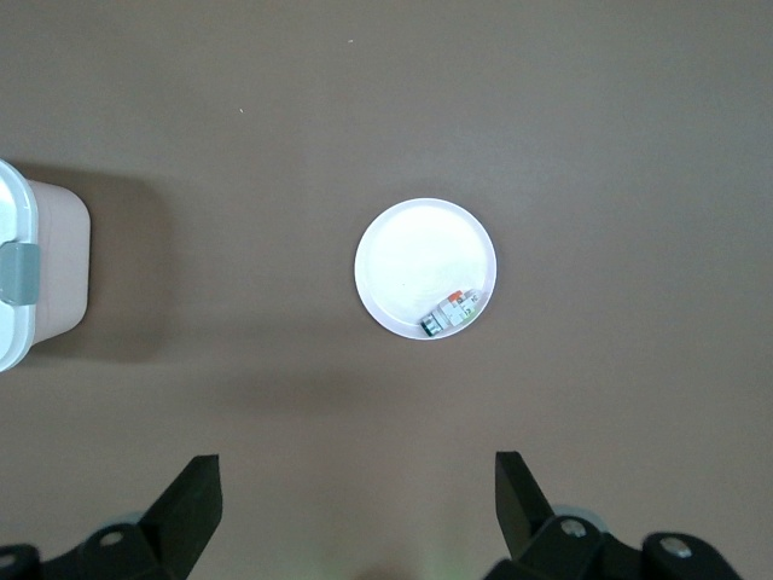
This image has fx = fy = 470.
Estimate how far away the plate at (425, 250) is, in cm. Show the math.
Real size: about 18.5 cm
Opposite edges: (354, 268), (495, 268)
Size in pixels = 495 - 354 = 141 px
Depth = focal length * real size / size in pixels = 470 * 18.5 / 141 = 61.7 cm
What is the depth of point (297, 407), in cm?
64.9
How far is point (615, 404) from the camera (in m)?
0.64
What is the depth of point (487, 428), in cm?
64.6
